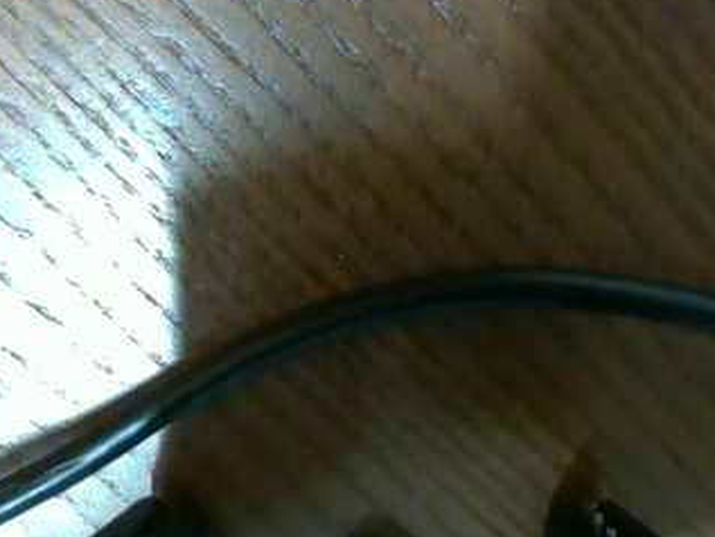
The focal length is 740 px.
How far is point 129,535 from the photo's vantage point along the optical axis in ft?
0.25

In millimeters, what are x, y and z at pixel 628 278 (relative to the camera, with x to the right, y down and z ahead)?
(31, 1, 84)

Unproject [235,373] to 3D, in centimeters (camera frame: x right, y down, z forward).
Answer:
(-1.5, 1.3, 8.9)

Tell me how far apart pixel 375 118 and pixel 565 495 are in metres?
0.05

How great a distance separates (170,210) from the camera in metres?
0.08

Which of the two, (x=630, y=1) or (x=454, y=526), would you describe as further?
(x=454, y=526)

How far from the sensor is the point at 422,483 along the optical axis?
0.09m

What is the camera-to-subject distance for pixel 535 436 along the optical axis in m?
0.09

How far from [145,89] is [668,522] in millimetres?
84

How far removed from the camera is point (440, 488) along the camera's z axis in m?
0.09

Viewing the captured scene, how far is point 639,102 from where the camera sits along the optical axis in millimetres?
78

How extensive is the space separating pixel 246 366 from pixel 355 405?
0.01 m

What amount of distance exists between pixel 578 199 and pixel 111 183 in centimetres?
5.2

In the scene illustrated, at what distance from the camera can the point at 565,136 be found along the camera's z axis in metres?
0.08

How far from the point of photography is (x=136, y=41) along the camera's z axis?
0.08 meters

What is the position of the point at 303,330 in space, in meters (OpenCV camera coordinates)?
(-0.006, 0.007, 0.087)

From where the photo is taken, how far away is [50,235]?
0.08 metres

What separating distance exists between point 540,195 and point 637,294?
0.055ft

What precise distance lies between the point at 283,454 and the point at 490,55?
0.05m
